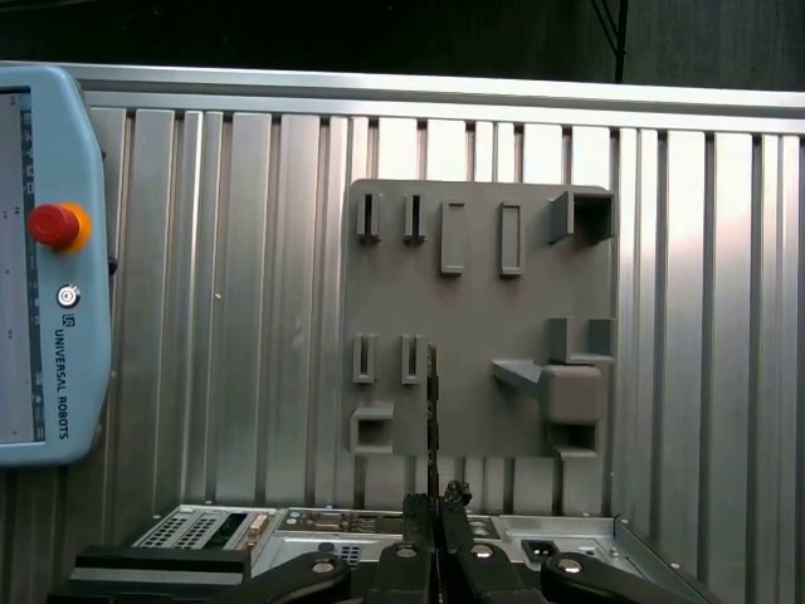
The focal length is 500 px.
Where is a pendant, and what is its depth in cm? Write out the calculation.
Location: (38, 264)
Edge pixels: (55, 67), (55, 463)
Apparent size = 463 - 67 = 396 px
Actual size ≈ 28.9 cm
Depth = focal length · actual size / apparent size = 500 · 28.9 / 396 = 36.5 cm
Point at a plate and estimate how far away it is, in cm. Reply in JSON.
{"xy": [478, 326], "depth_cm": 39.4}
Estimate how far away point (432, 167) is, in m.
0.403
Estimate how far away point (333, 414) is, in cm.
39.6
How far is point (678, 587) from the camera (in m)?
0.297
